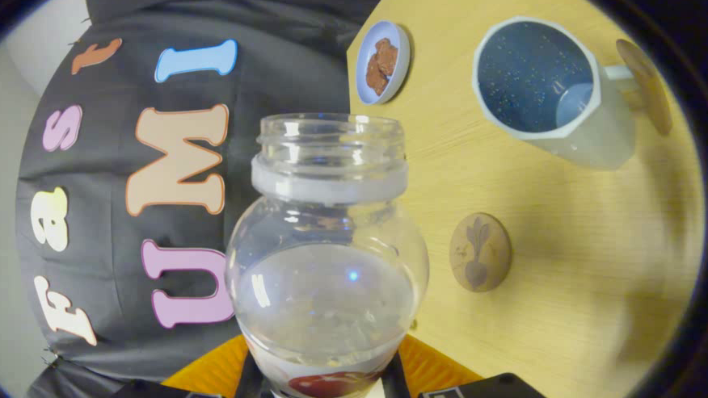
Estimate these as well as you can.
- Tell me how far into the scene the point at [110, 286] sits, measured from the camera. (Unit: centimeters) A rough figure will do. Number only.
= 50
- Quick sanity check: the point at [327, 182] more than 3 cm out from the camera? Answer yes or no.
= Yes
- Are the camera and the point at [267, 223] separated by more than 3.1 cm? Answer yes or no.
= Yes
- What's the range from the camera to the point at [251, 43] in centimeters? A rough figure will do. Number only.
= 67
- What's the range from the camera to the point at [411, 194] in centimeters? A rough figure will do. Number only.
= 40
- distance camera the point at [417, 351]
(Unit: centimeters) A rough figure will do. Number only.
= 10
